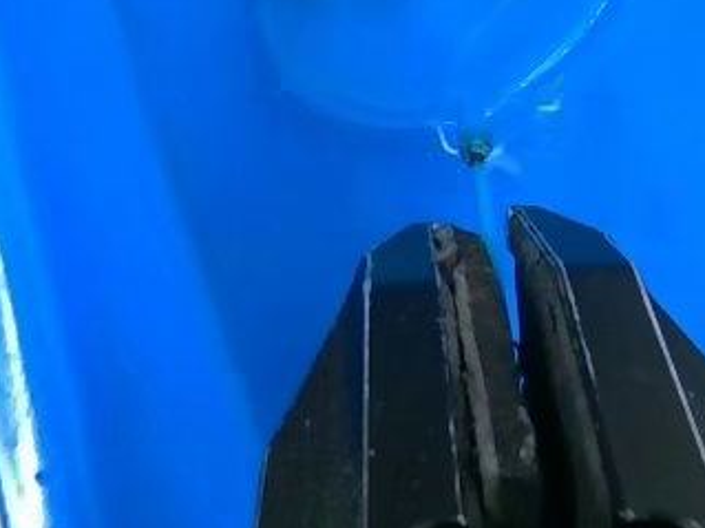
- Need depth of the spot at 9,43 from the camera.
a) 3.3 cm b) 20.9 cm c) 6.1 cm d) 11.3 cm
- d)
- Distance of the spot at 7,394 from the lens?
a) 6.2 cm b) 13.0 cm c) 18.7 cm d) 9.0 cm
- d)
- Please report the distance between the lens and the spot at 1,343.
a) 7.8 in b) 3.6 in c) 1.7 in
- b)
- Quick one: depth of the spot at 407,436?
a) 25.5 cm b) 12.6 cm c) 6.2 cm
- c)
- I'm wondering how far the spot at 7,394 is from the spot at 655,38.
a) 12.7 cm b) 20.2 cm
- a)
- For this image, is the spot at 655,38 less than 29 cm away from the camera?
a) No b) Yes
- b)
